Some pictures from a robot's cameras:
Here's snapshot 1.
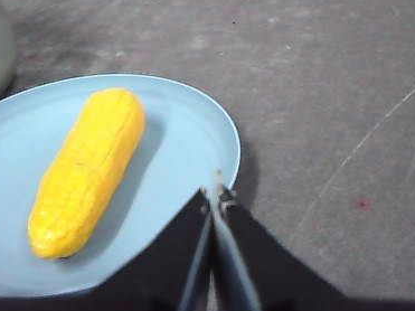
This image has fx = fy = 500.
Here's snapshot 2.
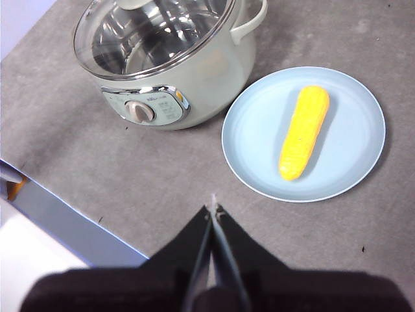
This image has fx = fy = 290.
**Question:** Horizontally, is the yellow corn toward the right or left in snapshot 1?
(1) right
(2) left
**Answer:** (2)

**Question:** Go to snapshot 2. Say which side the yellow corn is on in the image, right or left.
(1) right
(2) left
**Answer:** (1)

